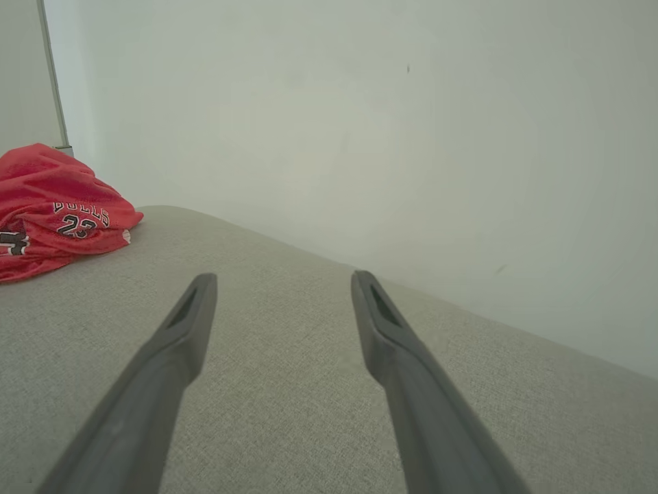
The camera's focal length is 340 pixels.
Is the spot at pixel (28, 230) further back in the scene than the spot at pixel (284, 400)?
Yes.
is the spot at pixel (469, 64) nearer to camera compared to the spot at pixel (500, 335)
No.
Estimate the camera's range to the spot at pixel (57, 394).
Approximately 0.200m.
Given the spot at pixel (594, 123) and the spot at pixel (542, 457), return the one closer to the camera.
The spot at pixel (542, 457).
Now find how far the spot at pixel (28, 230) is from the spot at pixel (469, 64).
Approximately 0.555m.
